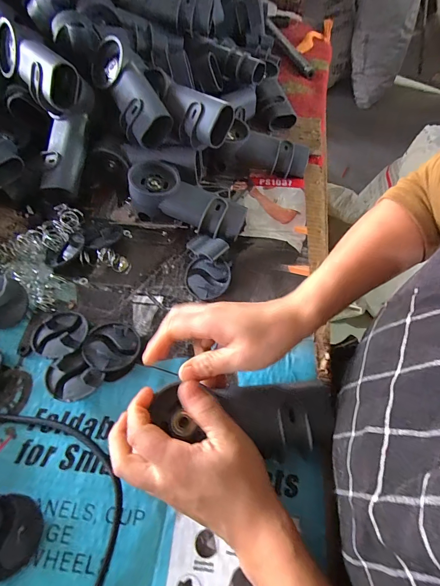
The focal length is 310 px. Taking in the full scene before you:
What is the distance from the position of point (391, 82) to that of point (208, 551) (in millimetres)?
2929

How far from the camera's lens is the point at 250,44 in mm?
684

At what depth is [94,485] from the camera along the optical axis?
0.28 metres

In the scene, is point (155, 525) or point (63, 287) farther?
point (63, 287)

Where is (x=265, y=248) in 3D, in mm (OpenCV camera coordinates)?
(62, -62, 433)

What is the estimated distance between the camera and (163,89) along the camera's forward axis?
0.44 meters

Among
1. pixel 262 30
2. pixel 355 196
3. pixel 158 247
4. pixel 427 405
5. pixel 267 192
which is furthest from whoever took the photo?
pixel 355 196

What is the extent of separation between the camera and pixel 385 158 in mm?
1992

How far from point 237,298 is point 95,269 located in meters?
0.18

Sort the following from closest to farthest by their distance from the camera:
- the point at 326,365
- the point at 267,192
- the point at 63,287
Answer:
1. the point at 326,365
2. the point at 63,287
3. the point at 267,192

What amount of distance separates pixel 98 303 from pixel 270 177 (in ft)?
1.09

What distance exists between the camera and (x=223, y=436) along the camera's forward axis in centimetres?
23.6

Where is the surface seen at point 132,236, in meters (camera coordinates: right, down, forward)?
(-0.121, -0.078, 0.434)

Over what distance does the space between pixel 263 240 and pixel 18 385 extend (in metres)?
0.34

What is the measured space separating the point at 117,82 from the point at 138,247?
22.9cm

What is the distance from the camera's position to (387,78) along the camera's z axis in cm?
224.7

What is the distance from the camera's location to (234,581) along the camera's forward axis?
0.808ft

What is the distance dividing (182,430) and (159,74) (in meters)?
0.46

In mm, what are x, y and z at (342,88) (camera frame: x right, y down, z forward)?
(879, -1471, 2266)

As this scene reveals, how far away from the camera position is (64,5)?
47.0 cm

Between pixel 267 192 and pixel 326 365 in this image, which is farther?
pixel 267 192

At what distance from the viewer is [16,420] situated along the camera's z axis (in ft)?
0.98

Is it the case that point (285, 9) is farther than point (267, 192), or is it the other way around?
point (285, 9)
